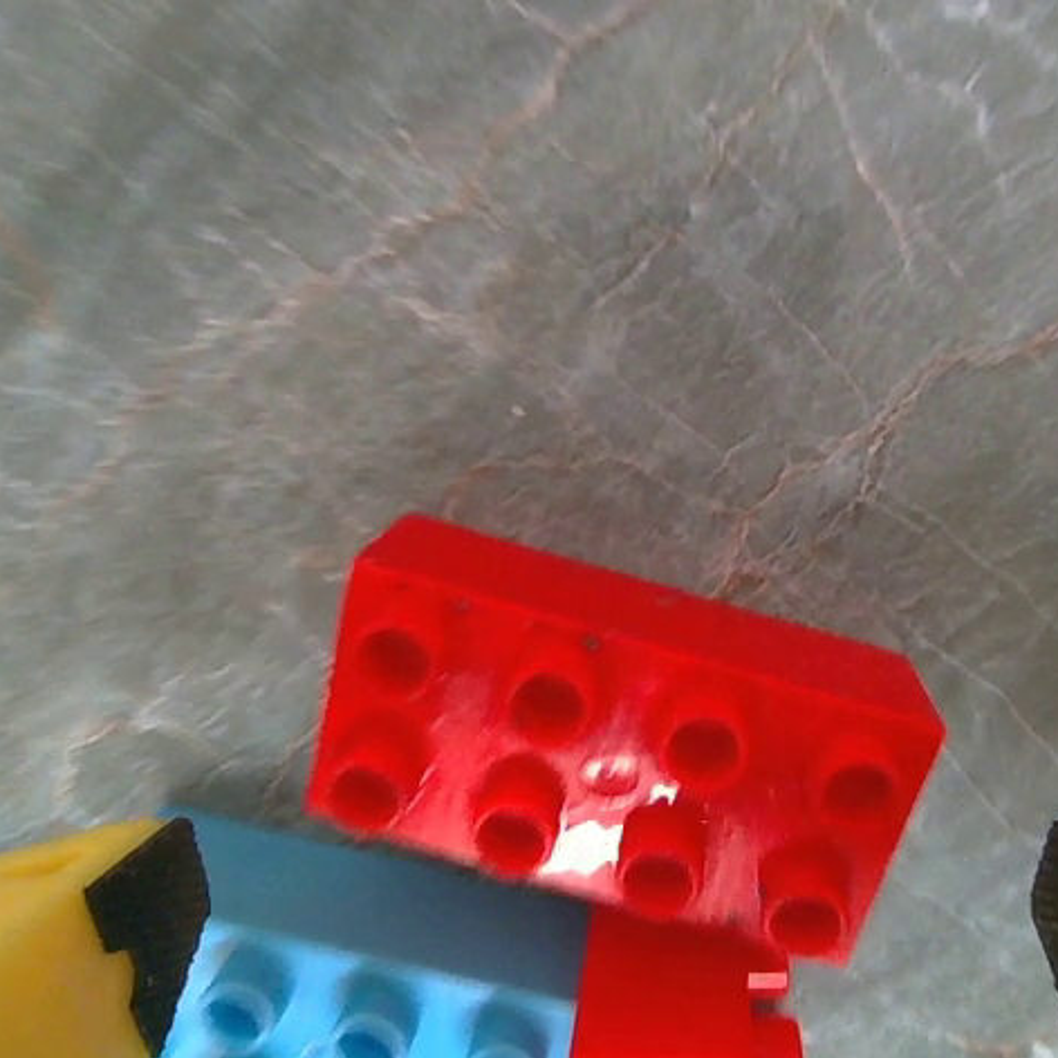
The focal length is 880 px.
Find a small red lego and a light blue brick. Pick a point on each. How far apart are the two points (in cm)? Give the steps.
Small red lego: at (653, 749), depth: about 9.1 cm
Light blue brick: at (348, 962), depth: about 10.4 cm
Gap across the image: about 4.6 cm
Depth gap = 10.4 - 9.1 = 1.3 cm
Distance = sqrt(gap across the image^2 + depth gap^2) = sqrt(4.6^2 + 1.3^2) = 4.8 cm
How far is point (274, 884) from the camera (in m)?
0.112
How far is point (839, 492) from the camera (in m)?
0.102
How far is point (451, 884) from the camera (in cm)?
11.8
